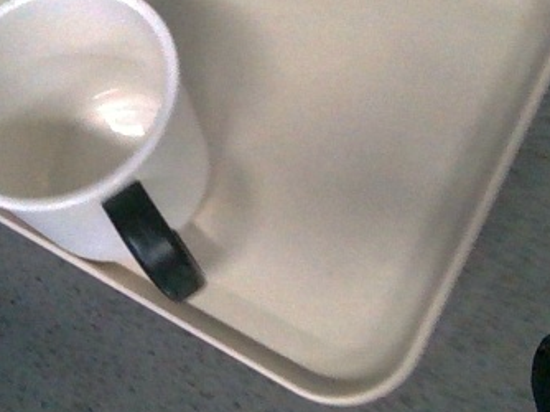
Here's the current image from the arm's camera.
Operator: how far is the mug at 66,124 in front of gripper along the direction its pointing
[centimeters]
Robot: ~23.0 centimeters
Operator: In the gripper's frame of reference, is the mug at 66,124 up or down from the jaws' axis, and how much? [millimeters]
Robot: down 60 millimeters
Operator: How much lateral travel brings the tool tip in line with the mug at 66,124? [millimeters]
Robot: left 80 millimeters
